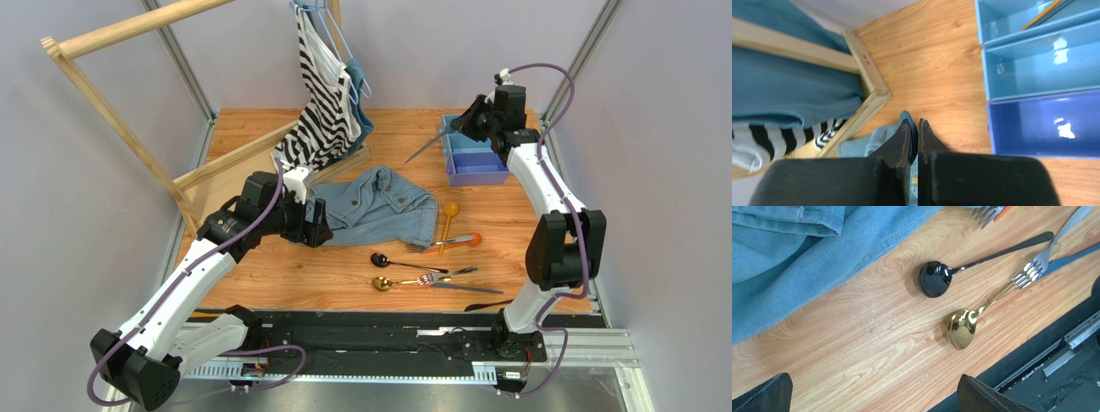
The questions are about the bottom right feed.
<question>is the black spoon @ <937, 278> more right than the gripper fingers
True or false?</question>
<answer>true</answer>
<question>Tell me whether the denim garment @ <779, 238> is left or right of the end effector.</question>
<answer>left</answer>
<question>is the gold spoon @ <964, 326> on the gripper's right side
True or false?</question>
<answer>true</answer>
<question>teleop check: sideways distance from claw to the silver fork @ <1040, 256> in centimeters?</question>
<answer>right 19.9</answer>
